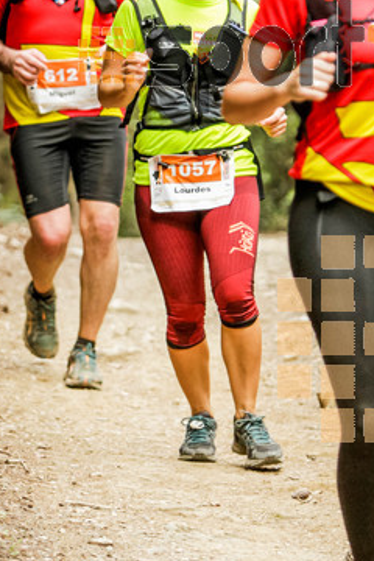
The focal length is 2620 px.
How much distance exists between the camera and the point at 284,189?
142 ft

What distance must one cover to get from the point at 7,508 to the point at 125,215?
21.6m

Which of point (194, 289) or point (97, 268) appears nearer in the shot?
point (194, 289)

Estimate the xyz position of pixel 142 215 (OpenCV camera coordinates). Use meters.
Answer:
(-0.19, -0.28, 11.49)

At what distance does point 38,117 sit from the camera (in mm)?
13498

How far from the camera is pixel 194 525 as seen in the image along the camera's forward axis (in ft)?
32.4

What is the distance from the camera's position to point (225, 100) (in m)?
7.37

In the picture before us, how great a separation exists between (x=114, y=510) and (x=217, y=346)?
24.7ft

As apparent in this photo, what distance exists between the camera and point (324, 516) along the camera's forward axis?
10410mm

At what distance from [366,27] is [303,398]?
8303 mm

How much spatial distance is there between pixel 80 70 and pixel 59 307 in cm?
686

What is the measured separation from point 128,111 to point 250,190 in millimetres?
793

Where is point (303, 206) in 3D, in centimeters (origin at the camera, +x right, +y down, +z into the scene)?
(32, -20, 719)

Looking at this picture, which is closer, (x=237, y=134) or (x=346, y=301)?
(x=346, y=301)

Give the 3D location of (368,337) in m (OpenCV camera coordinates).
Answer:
(0.49, 0.15, 7.00)

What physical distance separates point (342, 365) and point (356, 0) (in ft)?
3.22

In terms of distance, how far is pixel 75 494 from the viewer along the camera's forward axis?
10.6m

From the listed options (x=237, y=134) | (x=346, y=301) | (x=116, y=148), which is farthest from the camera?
(x=116, y=148)

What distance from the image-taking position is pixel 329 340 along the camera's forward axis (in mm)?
7099

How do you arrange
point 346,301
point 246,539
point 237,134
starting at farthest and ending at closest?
point 237,134 > point 246,539 > point 346,301

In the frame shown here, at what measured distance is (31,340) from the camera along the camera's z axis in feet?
48.4

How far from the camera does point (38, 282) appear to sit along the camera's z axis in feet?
47.0

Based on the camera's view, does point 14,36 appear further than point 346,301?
Yes
